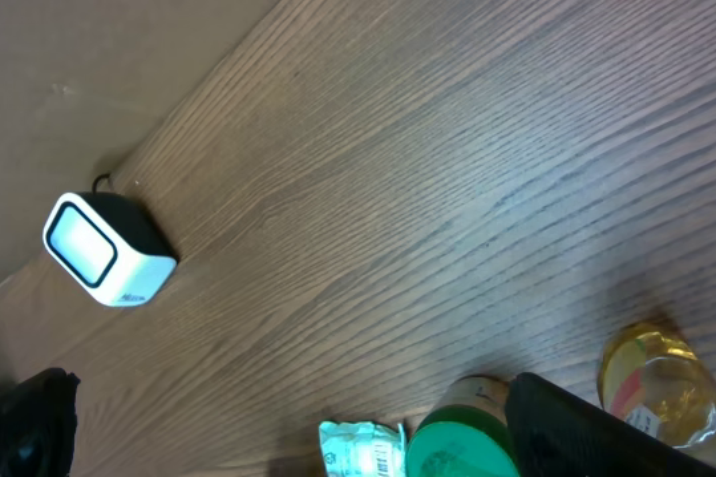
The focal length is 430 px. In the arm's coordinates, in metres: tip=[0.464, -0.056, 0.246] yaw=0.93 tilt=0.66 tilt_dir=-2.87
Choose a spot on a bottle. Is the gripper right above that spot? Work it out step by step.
Bottle: at (658, 388)
Where the gripper would land: (487, 274)
Gap right in the image ≈ 0.087 m
Gap up in the image ≈ -0.040 m
Image right, in the arm's axes = (cos(yaw), sin(yaw)) = (cos(0.93), sin(0.93)) = (0.598, 0.802)
Image up, in the arm's axes = (-sin(yaw), cos(yaw)) = (-0.802, 0.598)
Move = gap right × image right + gap up × image up = 0.087 × (0.598, 0.802) + (-0.040) × (-0.802, 0.598) = (0.084, 0.046) m
Target = tip + move = (0.464, -0.056) + (0.084, 0.046) = (0.548, -0.010) m
Length of the move = √(0.084² + 0.046²) = 0.096 m
Lined up (within 0.02 m)? 0.096 ≥ 0.02, so no
